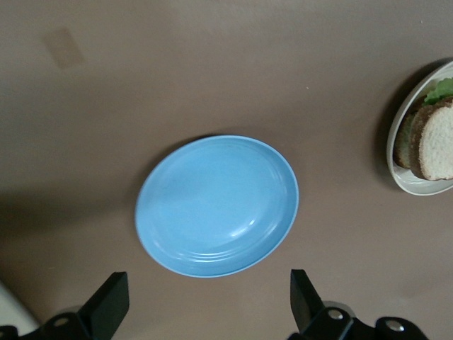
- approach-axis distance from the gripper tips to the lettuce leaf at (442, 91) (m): 0.19
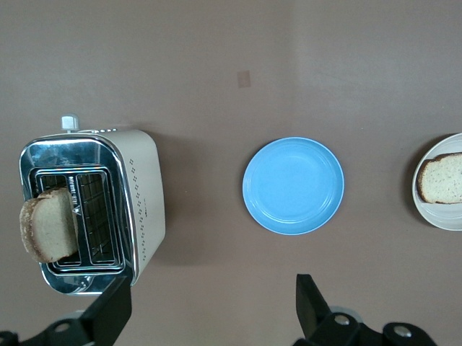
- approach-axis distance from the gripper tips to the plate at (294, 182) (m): 0.40
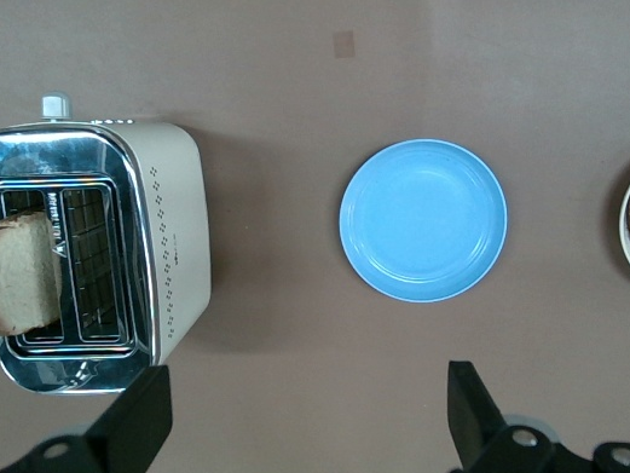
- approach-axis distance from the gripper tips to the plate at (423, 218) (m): 0.41
